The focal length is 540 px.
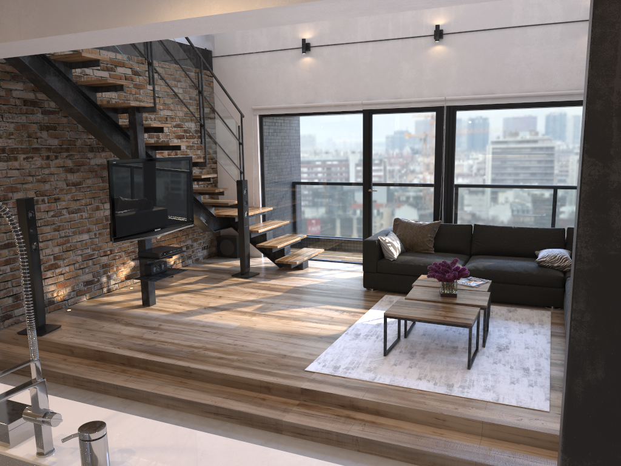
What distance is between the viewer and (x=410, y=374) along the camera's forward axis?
3809mm

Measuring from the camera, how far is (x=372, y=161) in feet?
23.1

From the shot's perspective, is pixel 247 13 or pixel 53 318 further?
pixel 53 318

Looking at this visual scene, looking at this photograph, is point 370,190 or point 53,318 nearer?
point 53,318

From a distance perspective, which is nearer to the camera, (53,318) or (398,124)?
(53,318)

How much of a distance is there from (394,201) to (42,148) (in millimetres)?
4128

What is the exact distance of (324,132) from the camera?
7.24 m

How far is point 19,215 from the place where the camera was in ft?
15.2

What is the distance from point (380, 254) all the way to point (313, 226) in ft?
5.74

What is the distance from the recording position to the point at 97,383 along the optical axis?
4.05 metres

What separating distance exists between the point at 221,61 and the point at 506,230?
4506 mm

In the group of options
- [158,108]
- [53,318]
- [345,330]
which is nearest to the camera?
[345,330]

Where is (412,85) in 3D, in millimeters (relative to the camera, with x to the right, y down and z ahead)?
(1246, -1913, 6596)

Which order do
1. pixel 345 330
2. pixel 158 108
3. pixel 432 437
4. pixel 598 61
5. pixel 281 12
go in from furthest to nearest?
pixel 158 108 > pixel 345 330 > pixel 432 437 > pixel 281 12 > pixel 598 61

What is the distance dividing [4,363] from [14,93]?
7.89ft

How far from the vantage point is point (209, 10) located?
8.17ft

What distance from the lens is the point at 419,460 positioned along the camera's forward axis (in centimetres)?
308

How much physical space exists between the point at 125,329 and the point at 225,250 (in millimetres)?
3113

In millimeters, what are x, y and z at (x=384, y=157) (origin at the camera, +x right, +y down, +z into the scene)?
(964, -1087, 6975)

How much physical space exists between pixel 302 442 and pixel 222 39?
19.6 feet

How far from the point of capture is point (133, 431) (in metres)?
1.77

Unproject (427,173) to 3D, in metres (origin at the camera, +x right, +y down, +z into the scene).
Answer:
(1.47, -0.85, 6.79)

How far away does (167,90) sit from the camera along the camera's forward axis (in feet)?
17.6
